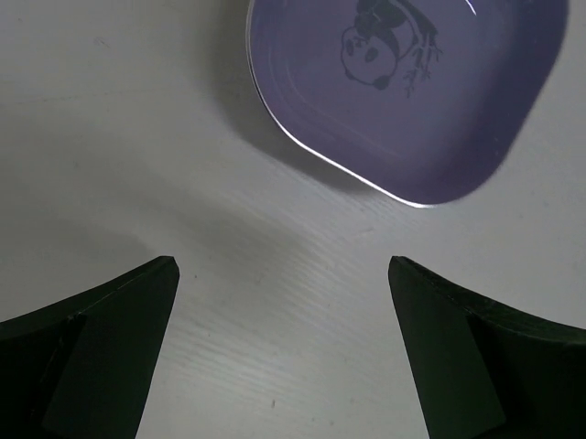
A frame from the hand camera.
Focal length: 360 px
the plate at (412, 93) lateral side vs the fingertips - right
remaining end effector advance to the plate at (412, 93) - 9.6 centimetres
